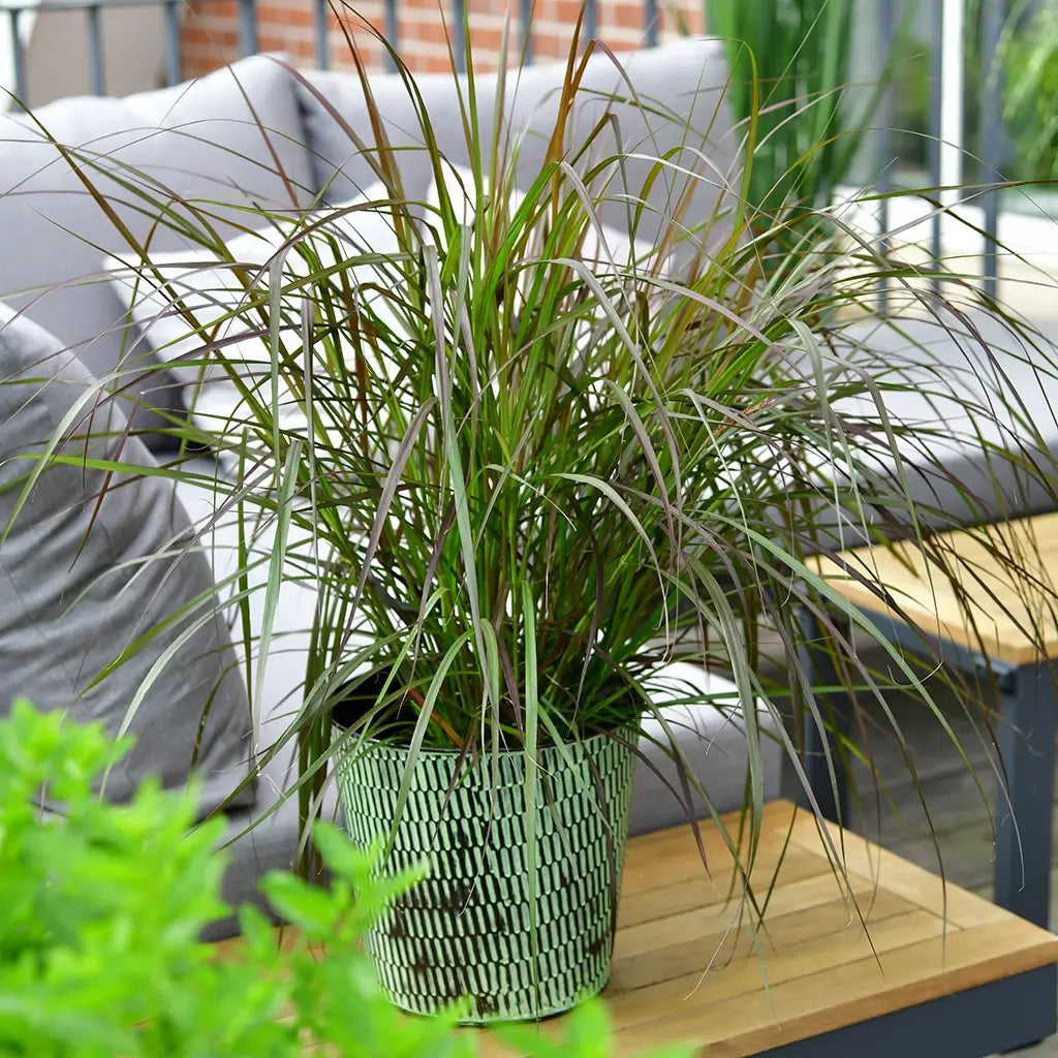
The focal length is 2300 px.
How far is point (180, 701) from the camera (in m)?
1.936
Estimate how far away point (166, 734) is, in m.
1.936
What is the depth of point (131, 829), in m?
1.128
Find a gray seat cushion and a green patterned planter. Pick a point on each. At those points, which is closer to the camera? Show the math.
Gray seat cushion: pixel (285, 682), depth ≈ 221.3 cm
Green patterned planter: pixel (494, 877), depth ≈ 168.9 cm
Compare the depths: 168.9 < 221.3
Answer: green patterned planter
